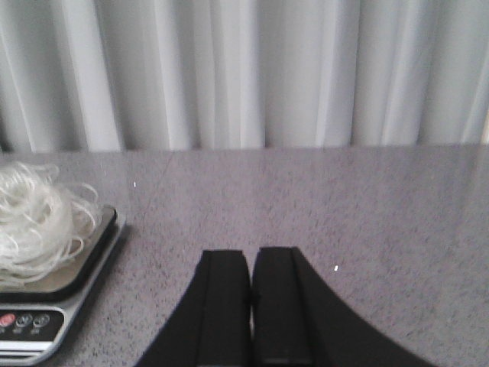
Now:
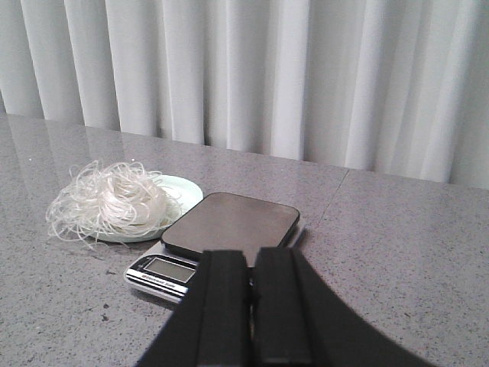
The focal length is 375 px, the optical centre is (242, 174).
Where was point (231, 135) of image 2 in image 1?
[35, 136]
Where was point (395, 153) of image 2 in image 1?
[215, 128]
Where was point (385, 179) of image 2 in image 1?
[209, 155]
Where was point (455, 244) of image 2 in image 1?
[273, 204]
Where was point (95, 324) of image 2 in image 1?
out of view
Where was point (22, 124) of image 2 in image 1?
out of view
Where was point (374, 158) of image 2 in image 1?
[196, 136]
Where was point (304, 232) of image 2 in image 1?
[129, 229]
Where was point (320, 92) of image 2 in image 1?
[128, 75]
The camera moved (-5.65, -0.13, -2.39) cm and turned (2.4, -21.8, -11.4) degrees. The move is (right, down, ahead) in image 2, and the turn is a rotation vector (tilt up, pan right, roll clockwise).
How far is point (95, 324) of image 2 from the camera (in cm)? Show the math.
Same point in image 1: out of view, so can't triangulate
Depth by eye ≈ 36.9 cm
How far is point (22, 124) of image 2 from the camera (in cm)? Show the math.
Same point in image 1: out of view, so can't triangulate
Depth by eye ≈ 96.5 cm
